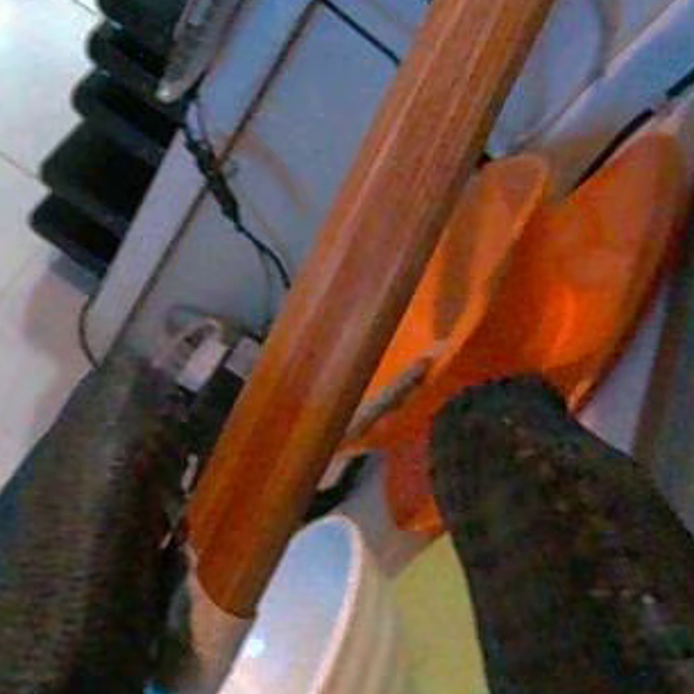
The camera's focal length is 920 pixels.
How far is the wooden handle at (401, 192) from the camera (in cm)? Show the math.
True span ≈ 1.2 cm
Edge pixels: (353, 169), (448, 216)
Span in pixels = √((448 - 353)² + (216 - 169)²) = 106 px
Depth = focal length · true span / span in pixels = 920 · 1.2 / 106 = 10.4 cm
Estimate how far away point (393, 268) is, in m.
0.094
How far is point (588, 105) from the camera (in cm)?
50.0
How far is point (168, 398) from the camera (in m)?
0.093
